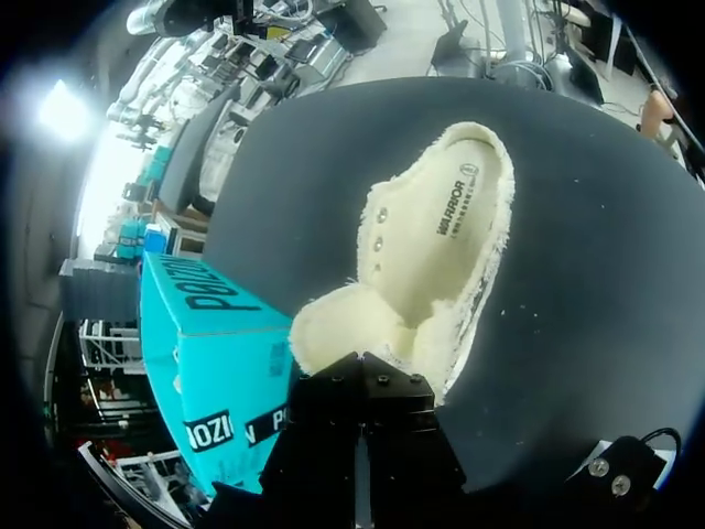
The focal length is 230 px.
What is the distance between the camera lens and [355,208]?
26.1cm

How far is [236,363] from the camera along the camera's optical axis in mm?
205

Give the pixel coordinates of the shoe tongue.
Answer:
(336,331)

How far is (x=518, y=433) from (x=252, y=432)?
12.41 inches

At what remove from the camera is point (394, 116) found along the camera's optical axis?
249 millimetres

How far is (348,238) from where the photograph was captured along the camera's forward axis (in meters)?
0.261

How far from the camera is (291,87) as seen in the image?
60.99 inches

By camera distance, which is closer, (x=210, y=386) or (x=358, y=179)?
(x=210, y=386)

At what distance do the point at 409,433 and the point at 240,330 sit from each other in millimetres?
201

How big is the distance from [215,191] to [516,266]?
3.000m

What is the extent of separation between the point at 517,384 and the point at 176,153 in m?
2.081

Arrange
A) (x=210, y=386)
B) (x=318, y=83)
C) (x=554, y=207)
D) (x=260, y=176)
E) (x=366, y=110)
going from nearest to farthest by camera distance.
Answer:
(x=554, y=207)
(x=210, y=386)
(x=366, y=110)
(x=260, y=176)
(x=318, y=83)

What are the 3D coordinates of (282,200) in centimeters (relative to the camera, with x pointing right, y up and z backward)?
(-11.8, 11.0, -33.1)

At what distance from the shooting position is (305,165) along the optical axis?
0.317m

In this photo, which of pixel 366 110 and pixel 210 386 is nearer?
pixel 210 386

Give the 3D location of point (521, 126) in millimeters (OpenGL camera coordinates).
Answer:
(175, 157, -168)

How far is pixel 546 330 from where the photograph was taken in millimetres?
150

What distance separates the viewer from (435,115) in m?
0.221
